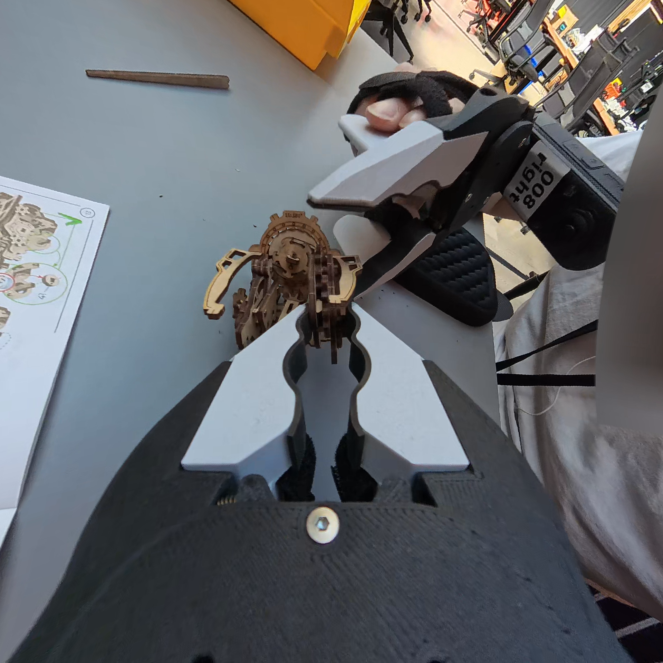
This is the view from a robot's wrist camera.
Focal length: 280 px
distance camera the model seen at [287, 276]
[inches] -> Its depth is about 5.5 in.
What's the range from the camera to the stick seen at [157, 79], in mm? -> Depth: 210 mm.
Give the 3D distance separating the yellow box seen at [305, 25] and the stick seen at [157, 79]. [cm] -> approx 18.7 cm
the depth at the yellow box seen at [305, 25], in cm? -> Approximately 29.3 cm.
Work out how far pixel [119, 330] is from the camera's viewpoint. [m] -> Looks like 0.146 m.
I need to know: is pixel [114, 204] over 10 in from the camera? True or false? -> False.
